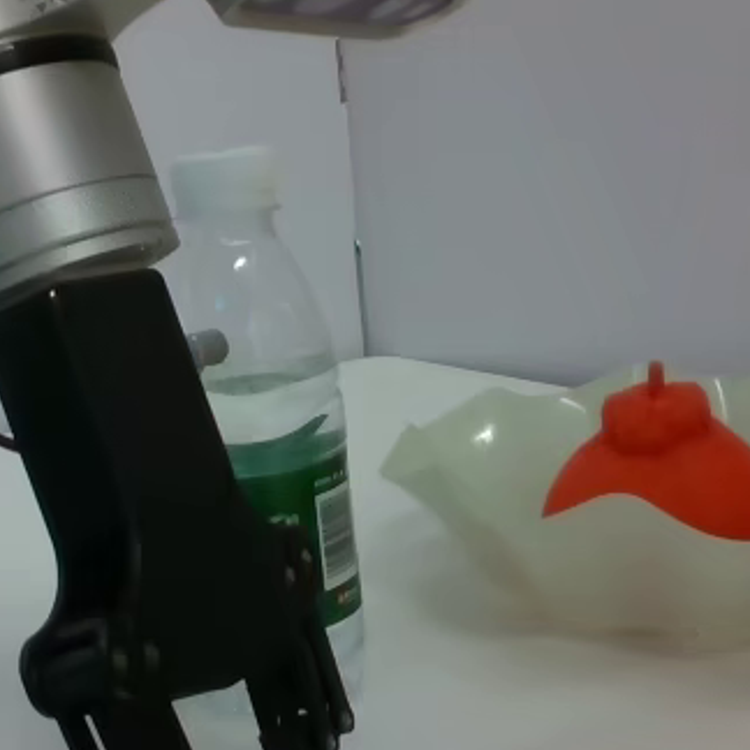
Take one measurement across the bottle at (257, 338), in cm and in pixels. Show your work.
True span ≈ 16.8 cm
Opposite edges: (200, 156), (360, 661)
Apparent span = √((360 - 200)² + (661 - 156)²) = 530 px
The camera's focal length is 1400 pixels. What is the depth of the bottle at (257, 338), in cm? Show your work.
Distance = focal length · true span / apparent span = 1400 · 16.8 / 530 = 44.4 cm
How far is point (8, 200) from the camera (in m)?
0.290
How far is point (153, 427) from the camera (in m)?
0.293
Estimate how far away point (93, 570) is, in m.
0.290
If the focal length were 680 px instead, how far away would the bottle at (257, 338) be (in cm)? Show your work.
Distance = focal length · true span / apparent span = 680 · 16.8 / 530 = 21.6 cm
